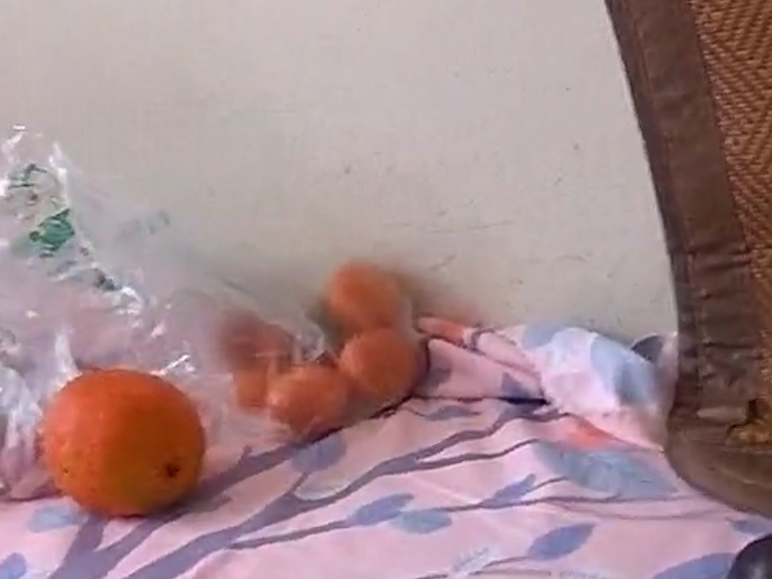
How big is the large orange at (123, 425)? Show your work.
True size ~ 6.2 cm
Endpoints: (123, 368), (123, 519)
Size in pixels = 519 - 368 = 151 px
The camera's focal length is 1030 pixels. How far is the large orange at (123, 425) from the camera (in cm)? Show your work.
Distance from the camera = focal length * true size / size in pixels = 1030 * 6.2 / 151 = 42.3 cm
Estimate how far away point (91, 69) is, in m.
0.55
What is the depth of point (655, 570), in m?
0.32
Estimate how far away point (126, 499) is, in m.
0.41
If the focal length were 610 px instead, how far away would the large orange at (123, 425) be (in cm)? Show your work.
Distance from the camera = focal length * true size / size in pixels = 610 * 6.2 / 151 = 25.0 cm
